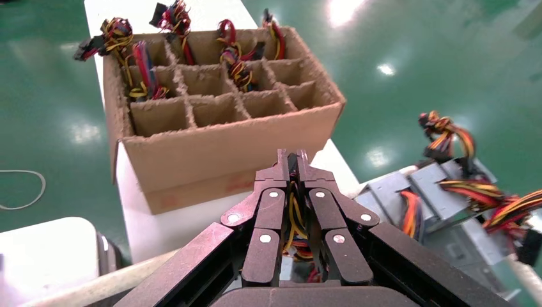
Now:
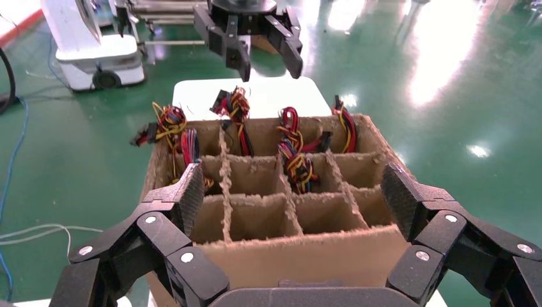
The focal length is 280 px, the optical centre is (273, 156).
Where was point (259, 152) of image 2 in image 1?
[203, 62]
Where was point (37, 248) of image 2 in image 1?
out of view
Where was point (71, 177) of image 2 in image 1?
out of view
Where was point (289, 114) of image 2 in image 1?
[226, 27]
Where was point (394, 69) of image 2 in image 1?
out of view
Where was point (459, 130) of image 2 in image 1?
[369, 48]
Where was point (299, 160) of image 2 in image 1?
[240, 66]
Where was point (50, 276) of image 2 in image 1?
out of view
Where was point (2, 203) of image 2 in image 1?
out of view
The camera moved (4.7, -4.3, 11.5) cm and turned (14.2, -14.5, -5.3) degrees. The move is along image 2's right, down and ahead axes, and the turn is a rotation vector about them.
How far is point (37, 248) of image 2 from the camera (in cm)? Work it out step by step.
Same point in image 1: out of view, so can't triangulate
Depth ≈ 134.2 cm
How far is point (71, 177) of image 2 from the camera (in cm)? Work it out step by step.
Same point in image 1: out of view, so can't triangulate
Depth ≈ 167.3 cm
